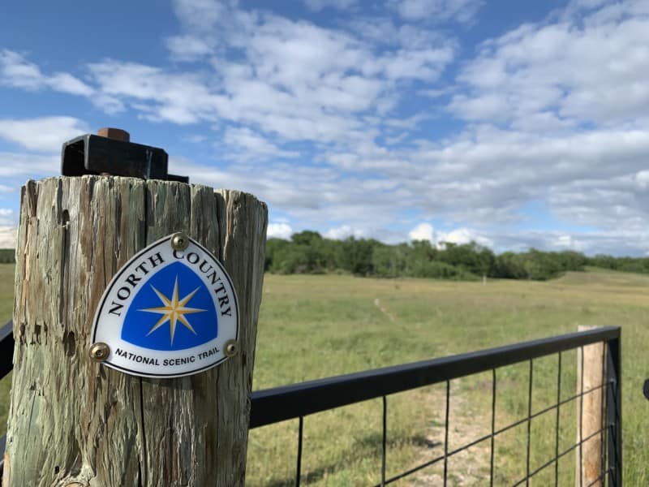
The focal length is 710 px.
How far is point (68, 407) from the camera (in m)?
0.426
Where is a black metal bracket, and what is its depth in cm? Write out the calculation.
Position in the image: (114, 158)
Endpoints: (61, 152), (187, 178)
Span in pixels = sqrt((187 - 61)^2 + (178 - 152)^2) = 129 px
Physical span ≈ 8.4 cm
Depth = focal length * physical span / span in pixels = 710 * 8.4 / 129 = 46.2 cm
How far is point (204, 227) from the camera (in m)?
0.445
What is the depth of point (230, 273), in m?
0.459
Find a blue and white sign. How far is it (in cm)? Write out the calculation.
Position in the image: (168, 312)
Endpoints: (103, 360), (228, 276)
Span in pixels = sqrt((228 - 103)^2 + (360 - 276)^2) = 151 px
Physical span ≈ 9.2 cm
Depth = focal length * physical span / span in pixels = 710 * 9.2 / 151 = 43.3 cm
